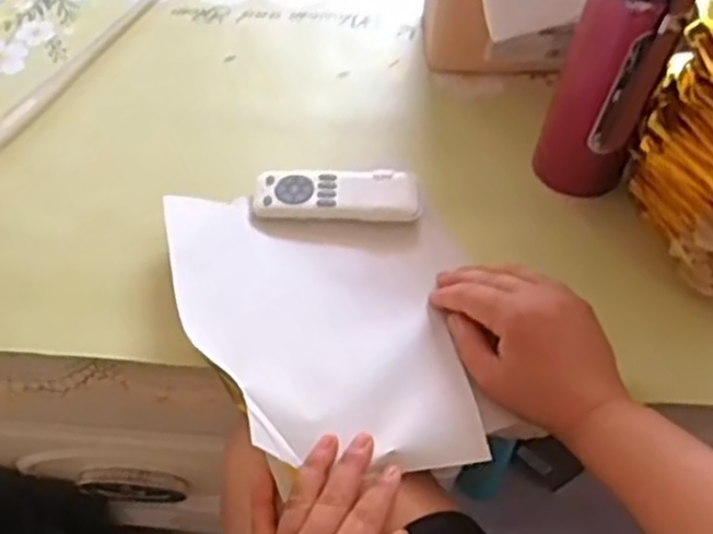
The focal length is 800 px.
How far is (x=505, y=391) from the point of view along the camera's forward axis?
0.516 meters

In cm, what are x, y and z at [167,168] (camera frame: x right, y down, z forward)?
(-16.0, -8.1, 67.6)

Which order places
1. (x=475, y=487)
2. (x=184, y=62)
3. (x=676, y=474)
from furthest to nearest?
(x=475, y=487), (x=184, y=62), (x=676, y=474)

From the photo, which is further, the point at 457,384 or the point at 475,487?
the point at 475,487

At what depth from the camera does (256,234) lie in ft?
1.971

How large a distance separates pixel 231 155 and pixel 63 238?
0.512 ft

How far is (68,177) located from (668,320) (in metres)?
0.474

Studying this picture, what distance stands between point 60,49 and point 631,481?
0.616m

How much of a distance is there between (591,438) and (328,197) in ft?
0.873

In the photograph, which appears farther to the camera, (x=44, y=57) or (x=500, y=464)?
(x=500, y=464)

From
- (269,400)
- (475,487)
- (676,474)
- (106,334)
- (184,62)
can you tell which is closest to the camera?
(676,474)

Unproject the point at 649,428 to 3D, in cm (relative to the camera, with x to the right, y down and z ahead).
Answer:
(16.6, 9.5, 47.6)

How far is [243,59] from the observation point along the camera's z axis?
0.752 meters

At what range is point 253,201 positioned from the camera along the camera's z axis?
63.0 centimetres

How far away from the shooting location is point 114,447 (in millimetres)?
724

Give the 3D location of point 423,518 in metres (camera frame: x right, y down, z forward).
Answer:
(0.041, 0.156, 0.487)

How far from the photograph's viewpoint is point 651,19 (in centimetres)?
54.3

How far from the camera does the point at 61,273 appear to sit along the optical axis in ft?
1.966

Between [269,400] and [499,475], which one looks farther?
[499,475]

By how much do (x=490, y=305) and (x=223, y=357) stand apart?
17.6cm

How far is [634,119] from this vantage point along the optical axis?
0.595 m

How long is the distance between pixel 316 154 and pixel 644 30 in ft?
0.841

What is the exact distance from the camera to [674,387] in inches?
23.14
